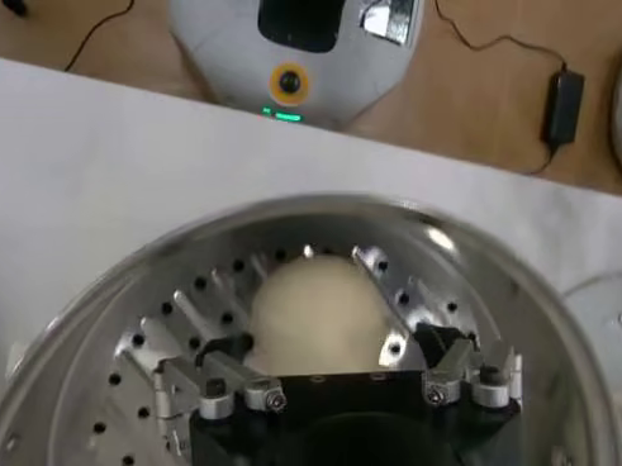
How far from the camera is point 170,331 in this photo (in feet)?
0.76

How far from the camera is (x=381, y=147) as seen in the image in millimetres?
399

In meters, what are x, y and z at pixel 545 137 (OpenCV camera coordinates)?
(0.708, -0.288, 1.257)

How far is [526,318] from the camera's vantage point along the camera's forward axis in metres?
0.23

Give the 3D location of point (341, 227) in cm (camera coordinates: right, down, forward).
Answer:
(1.8, -0.3, 24.1)

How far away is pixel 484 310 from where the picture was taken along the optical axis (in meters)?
0.26

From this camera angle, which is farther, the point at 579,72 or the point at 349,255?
the point at 579,72

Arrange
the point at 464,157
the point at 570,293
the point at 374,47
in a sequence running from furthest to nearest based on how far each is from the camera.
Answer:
the point at 464,157 → the point at 374,47 → the point at 570,293

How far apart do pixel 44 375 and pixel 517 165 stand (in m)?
1.32

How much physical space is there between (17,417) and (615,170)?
5.313ft

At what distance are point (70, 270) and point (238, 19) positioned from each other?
2.188 ft

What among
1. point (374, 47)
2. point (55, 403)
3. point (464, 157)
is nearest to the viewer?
point (55, 403)

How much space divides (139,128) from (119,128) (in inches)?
0.64

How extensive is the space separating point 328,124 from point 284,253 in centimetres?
76.0

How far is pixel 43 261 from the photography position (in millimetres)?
352

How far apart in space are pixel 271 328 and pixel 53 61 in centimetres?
101.0

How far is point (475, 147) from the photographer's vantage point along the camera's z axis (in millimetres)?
1213

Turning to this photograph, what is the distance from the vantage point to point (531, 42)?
1236 millimetres

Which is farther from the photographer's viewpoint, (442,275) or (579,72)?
(579,72)

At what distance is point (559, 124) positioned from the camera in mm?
1239

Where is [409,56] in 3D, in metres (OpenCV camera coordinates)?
(0.220, -0.393, 0.934)

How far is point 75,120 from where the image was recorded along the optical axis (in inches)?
13.66

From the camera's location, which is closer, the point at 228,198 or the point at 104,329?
the point at 104,329
